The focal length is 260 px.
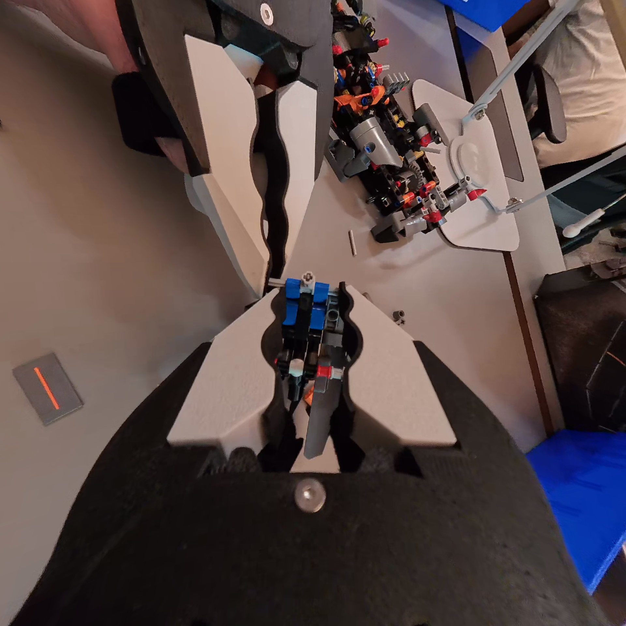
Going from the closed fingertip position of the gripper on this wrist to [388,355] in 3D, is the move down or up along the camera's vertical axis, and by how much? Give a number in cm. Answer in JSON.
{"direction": "down", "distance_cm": 2.9}

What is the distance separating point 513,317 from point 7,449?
1.510 ft

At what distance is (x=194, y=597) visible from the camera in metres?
0.038

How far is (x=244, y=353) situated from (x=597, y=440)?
0.407 metres

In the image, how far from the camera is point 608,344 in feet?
1.007

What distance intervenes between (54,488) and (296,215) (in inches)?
7.21

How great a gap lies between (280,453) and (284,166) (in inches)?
6.99

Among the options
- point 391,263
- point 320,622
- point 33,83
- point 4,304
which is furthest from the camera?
point 391,263

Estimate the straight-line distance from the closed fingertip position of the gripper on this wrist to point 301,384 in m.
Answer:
0.060

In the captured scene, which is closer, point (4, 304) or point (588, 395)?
point (4, 304)

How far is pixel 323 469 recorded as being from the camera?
0.192 metres

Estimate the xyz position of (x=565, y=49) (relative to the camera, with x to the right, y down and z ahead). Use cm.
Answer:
(70.8, -73.9, 73.6)

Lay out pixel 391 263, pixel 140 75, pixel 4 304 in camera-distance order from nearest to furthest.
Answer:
pixel 140 75 → pixel 4 304 → pixel 391 263

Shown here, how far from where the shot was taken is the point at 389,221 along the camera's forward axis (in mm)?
235

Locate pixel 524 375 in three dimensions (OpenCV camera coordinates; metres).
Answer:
(0.263, 0.077, 0.326)

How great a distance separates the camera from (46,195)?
0.493 ft

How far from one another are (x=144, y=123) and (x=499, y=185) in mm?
441

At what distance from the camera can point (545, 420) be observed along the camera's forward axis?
328 millimetres

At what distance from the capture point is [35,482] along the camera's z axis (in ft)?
0.419

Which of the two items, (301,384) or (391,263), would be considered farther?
(391,263)

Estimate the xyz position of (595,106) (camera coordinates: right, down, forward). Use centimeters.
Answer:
(75.3, -55.0, 70.0)

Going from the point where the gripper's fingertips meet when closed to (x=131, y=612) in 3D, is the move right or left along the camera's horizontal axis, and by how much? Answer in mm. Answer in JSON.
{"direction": "left", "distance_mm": 26}

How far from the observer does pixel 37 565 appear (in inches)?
4.85

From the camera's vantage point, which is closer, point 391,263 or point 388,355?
point 388,355

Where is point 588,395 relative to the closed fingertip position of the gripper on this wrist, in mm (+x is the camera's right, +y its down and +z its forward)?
(338, 117, 171)

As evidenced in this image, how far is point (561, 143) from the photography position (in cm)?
75.4

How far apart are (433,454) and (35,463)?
0.183 meters
